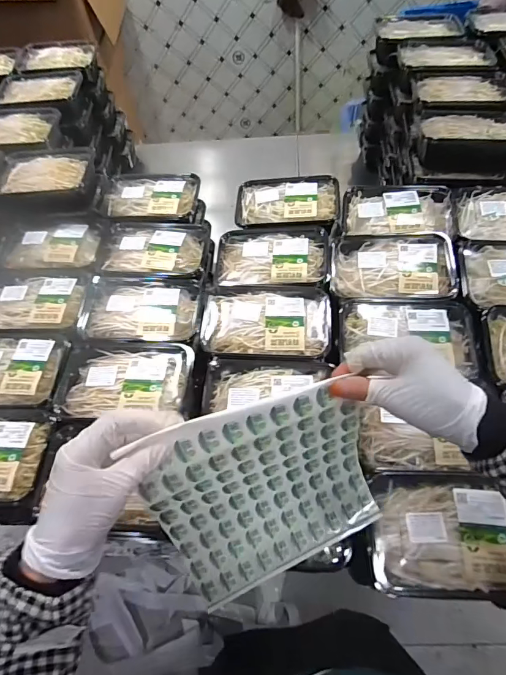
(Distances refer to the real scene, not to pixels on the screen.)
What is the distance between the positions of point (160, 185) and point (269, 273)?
0.323 metres

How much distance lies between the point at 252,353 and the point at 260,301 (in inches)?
3.39

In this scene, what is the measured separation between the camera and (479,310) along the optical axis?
60.6 centimetres

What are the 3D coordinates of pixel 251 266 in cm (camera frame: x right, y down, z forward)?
(-0.2, -11.5, 67.0)

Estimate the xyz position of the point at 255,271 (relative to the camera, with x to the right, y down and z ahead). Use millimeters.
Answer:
(3, -107, 663)

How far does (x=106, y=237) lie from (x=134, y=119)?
220.4 centimetres

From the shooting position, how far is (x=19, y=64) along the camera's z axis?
1.024 m

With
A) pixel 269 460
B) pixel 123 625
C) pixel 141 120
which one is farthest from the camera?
pixel 141 120

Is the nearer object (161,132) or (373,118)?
(373,118)

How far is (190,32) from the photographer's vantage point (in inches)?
84.11

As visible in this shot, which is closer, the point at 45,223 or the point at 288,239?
the point at 288,239

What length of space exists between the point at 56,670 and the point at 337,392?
0.976ft

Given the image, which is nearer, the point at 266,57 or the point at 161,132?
the point at 266,57

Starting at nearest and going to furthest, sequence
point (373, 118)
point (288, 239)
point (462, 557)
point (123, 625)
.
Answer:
point (462, 557) < point (288, 239) < point (373, 118) < point (123, 625)

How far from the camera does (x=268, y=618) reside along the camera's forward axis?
1.391 meters

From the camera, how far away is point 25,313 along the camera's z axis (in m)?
0.676

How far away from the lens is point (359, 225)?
2.379ft

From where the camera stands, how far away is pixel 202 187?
241.6cm

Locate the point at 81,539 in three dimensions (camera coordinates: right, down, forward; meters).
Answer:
(-0.122, 0.143, 0.292)

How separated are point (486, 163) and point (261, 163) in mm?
1602

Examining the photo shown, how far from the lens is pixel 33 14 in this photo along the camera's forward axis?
163.0 centimetres

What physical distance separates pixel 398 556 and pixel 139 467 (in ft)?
1.033

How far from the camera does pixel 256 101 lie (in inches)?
97.67
